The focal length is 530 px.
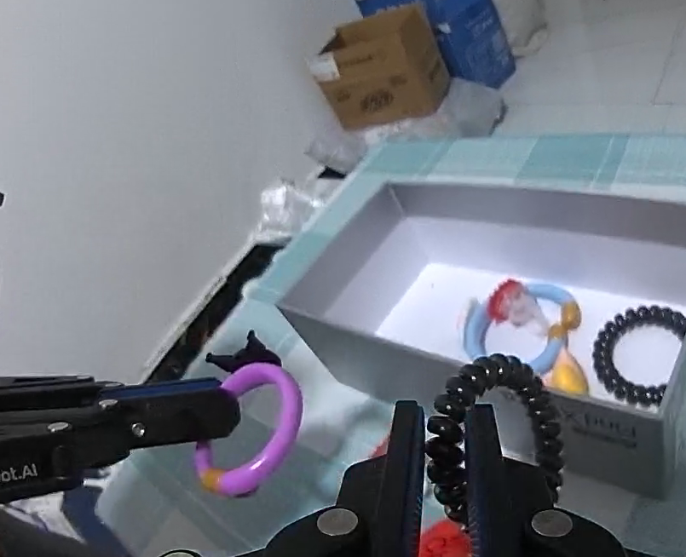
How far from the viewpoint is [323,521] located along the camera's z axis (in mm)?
79

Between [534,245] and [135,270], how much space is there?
0.98 metres

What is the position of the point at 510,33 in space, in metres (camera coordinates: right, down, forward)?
(0.475, -0.740, 1.394)

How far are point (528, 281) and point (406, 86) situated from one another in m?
0.96

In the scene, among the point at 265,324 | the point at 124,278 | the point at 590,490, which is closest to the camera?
the point at 590,490

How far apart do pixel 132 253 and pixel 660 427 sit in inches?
42.36

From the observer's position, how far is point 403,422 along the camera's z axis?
10.8 centimetres

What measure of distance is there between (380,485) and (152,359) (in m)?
1.11

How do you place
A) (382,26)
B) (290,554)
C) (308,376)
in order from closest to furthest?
1. (290,554)
2. (308,376)
3. (382,26)

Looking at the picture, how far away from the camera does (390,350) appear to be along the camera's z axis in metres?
0.20

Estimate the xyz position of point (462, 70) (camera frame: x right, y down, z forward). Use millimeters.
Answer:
(294, -544, 1266)

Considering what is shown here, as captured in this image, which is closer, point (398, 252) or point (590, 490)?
point (590, 490)

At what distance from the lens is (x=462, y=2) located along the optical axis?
1238 mm

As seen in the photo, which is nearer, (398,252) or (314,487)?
(314,487)

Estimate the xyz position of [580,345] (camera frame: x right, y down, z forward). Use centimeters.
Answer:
(10.7, 3.1, 21.9)

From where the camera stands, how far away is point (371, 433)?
24.6 cm

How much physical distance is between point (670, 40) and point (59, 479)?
162.3 cm

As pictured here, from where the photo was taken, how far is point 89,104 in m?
0.93

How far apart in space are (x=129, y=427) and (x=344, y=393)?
13.7 centimetres

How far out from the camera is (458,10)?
3.970ft

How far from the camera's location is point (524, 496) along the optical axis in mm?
83

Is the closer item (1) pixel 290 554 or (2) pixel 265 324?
(1) pixel 290 554

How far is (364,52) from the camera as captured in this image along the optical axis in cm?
109.3
